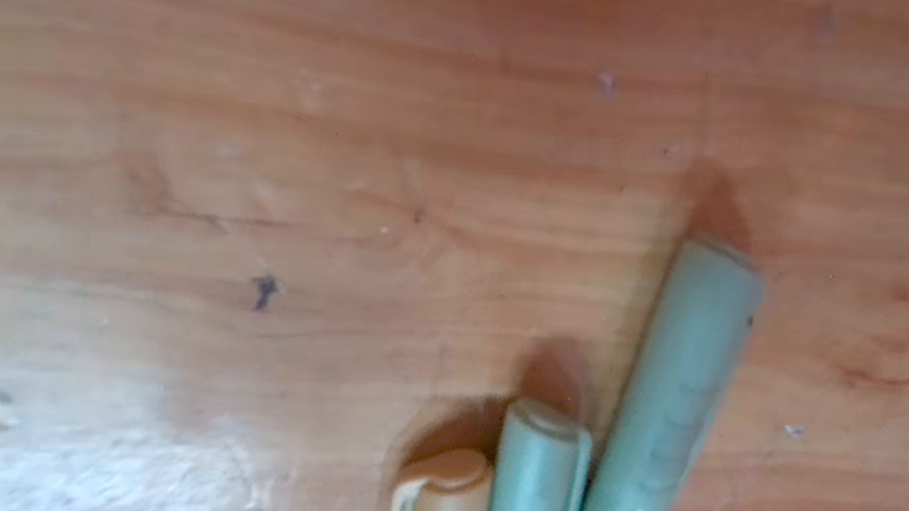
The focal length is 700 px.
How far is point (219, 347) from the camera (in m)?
0.113
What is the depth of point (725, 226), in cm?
11.1
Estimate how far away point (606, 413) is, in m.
0.124
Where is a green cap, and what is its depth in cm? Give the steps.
Position in the image: (710, 300)
Endpoints: (624, 397), (708, 430)
Apparent span = √((708 - 624)² + (430 - 397)²) = 90 px
Real span ≈ 1.4 cm
Distance = focal length · real span / apparent span = 700 · 1.4 / 90 = 10.9 cm
